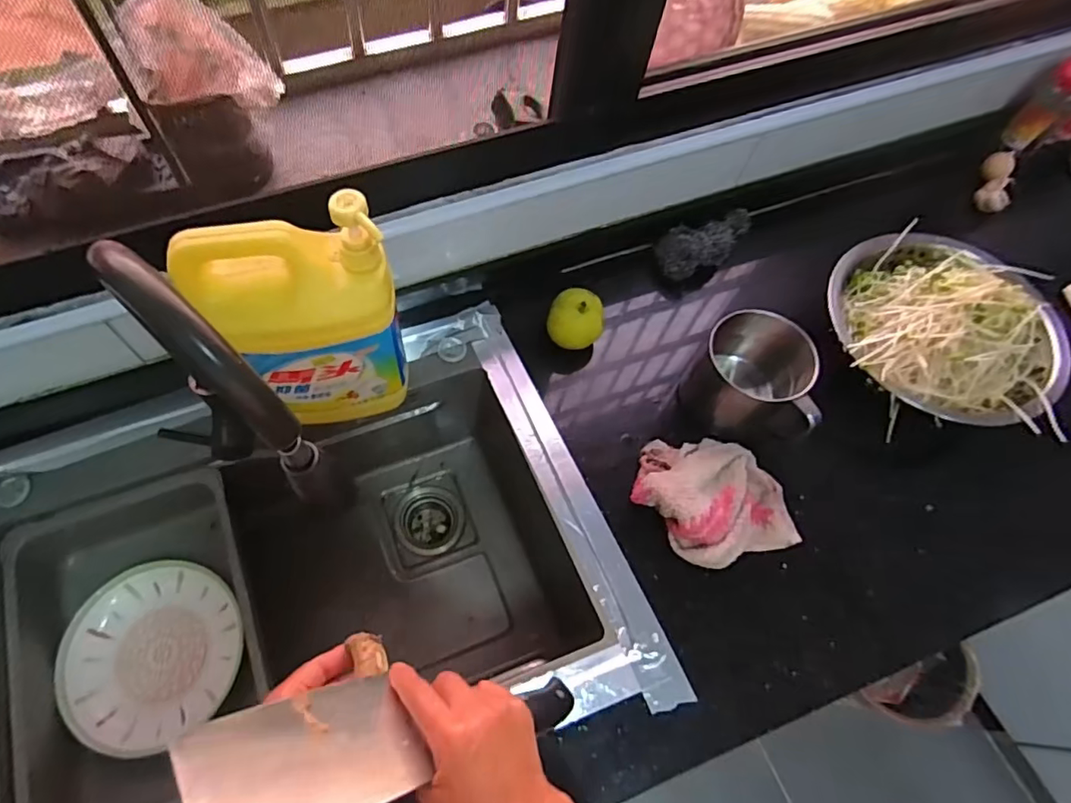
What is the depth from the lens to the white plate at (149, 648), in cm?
64.7
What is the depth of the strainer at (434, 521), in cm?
86.8
